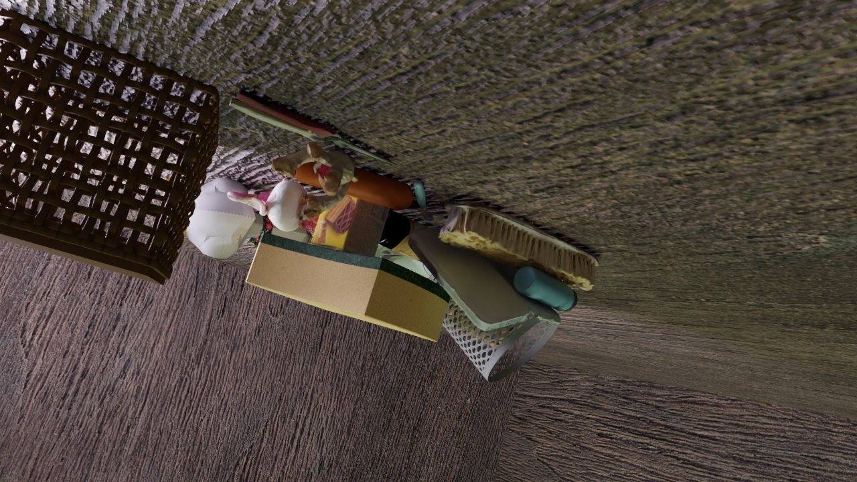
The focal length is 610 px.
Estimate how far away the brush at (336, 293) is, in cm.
89.2
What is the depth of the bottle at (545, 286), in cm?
88.2
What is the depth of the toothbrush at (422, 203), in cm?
86.3
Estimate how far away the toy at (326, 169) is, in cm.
74.5
